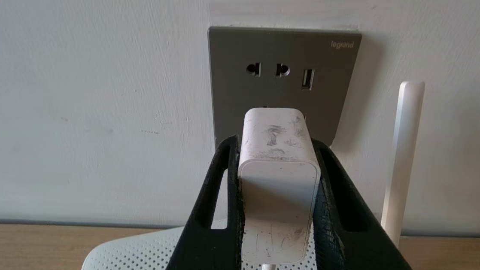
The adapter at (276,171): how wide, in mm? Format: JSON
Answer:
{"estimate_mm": 27}
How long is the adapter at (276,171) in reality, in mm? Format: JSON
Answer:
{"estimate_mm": 68}
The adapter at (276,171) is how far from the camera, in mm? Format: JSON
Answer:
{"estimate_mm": 96}
